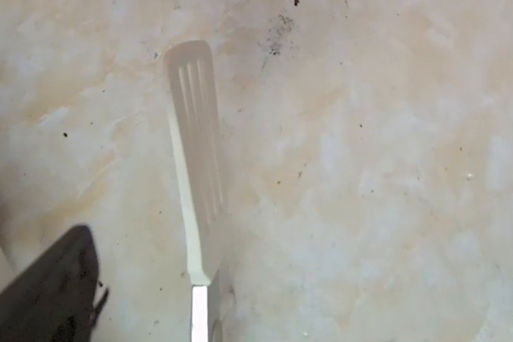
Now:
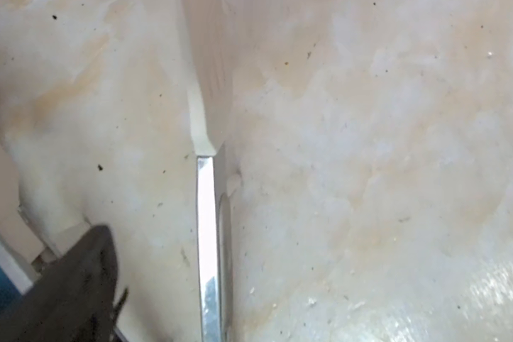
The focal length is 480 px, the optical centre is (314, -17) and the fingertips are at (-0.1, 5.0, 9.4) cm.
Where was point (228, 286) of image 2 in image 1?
out of view
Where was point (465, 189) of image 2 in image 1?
[447, 312]
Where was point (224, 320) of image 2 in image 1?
out of view
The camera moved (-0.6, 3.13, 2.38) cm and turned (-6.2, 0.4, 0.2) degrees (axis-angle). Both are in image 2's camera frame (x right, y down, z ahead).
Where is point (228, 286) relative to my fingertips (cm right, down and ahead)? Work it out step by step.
Match in image 1: out of view, so can't triangulate
Estimated depth ≈ 21.1 cm
Right of the camera ≈ -3.8 cm
Down from the camera ≈ 12.5 cm
Offset = (right, down, depth) − fingertips = (-3.8, 12.5, 21.1) − (-0.1, 5.0, 9.4) = (-3.7, 7.5, 11.7) cm
Would closing now pinch that exact spot? no
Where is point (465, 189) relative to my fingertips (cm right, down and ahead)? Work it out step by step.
Match in image 1: (447, 312)
Lens distortion: small, but non-square pixels can throw off triangulation
Estimated depth ≈ 21.0 cm
Right of the camera ≈ 6.6 cm
Down from the camera ≈ 8.5 cm
Offset = (right, down, depth) − fingertips = (6.6, 8.5, 21.0) − (-0.1, 5.0, 9.4) = (6.7, 3.5, 11.6) cm
Would closing now pinch that exact spot? no
